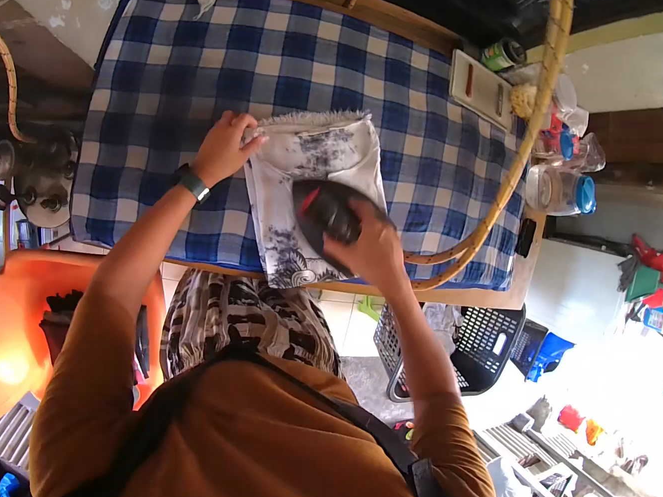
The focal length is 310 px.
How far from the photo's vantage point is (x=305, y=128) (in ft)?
1.64

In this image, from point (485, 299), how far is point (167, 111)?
0.89 metres

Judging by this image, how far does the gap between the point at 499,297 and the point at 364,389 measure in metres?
1.04

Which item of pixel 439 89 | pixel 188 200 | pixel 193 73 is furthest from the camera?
pixel 439 89

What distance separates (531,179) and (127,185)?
974 mm

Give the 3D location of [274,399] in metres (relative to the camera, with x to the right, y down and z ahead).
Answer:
(-0.041, 0.115, 0.211)

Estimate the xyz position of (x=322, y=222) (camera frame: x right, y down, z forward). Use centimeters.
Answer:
(-1.1, -3.3, 39.1)

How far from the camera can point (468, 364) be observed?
3.596ft

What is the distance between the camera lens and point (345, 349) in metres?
1.49

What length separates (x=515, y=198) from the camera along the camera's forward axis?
2.315 ft

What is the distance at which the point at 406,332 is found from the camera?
0.39 metres

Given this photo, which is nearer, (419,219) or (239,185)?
(239,185)

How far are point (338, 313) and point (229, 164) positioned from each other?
1138 mm

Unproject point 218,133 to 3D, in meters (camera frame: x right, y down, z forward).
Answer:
(-0.163, -0.168, 0.406)

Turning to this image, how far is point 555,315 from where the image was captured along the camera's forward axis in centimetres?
164.3

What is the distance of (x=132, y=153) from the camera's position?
0.43 meters

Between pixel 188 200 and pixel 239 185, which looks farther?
pixel 239 185

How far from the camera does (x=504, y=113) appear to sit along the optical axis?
0.63 m

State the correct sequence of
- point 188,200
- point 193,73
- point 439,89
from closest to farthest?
point 188,200
point 193,73
point 439,89

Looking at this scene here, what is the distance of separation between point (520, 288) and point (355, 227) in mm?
683

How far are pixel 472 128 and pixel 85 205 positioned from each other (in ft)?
2.67

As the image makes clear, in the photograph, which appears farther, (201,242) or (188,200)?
(201,242)

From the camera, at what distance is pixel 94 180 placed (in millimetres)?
417
